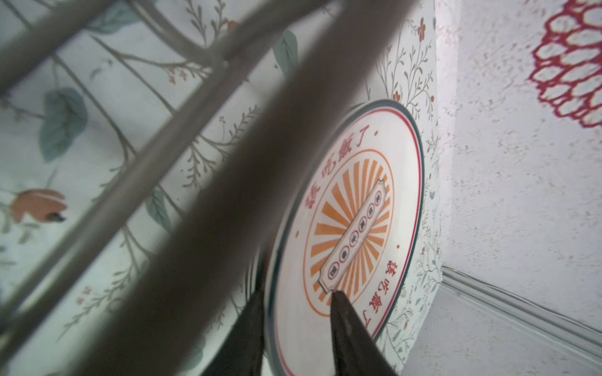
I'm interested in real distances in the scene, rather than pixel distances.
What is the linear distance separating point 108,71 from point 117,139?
22 millimetres

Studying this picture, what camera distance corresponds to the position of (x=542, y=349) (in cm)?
39.8

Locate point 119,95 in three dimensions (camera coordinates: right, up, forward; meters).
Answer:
(-0.066, 0.030, 0.077)

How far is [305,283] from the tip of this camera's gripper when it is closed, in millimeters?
27

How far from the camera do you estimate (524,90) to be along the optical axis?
0.258 metres

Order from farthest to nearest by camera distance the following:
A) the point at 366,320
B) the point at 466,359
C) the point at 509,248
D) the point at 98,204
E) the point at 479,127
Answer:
the point at 466,359 → the point at 509,248 → the point at 479,127 → the point at 366,320 → the point at 98,204

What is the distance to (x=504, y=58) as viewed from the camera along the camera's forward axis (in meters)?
0.254

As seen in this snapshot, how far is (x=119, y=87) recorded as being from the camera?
0.077 meters

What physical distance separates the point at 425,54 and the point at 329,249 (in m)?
0.232

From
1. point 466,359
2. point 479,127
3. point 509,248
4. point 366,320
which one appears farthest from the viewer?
point 466,359

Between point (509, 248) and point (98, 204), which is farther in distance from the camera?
point (509, 248)

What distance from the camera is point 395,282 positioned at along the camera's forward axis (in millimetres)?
197

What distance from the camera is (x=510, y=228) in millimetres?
371

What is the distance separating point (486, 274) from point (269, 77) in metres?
0.608

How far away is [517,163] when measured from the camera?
1.010ft

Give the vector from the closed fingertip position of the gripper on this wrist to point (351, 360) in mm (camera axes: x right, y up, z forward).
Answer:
(16, 2, -33)

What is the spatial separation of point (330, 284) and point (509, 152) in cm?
34.9

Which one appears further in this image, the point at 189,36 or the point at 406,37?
the point at 406,37

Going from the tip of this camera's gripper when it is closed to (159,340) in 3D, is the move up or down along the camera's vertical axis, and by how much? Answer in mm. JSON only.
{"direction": "down", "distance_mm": 21}

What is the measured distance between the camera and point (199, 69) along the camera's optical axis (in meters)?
0.093

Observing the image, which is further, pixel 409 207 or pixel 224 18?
pixel 409 207

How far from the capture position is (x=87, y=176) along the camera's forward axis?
0.076 meters

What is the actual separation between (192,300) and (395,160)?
0.156 metres

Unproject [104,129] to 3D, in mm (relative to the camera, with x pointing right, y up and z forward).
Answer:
(-71, 18, 76)

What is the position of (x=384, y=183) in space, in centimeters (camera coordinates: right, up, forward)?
(6.5, 0.0, 15.9)

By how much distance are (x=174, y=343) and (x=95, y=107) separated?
107 millimetres

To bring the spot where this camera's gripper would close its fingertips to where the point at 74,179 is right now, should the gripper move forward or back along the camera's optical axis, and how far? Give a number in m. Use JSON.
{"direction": "back", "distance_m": 0.020}
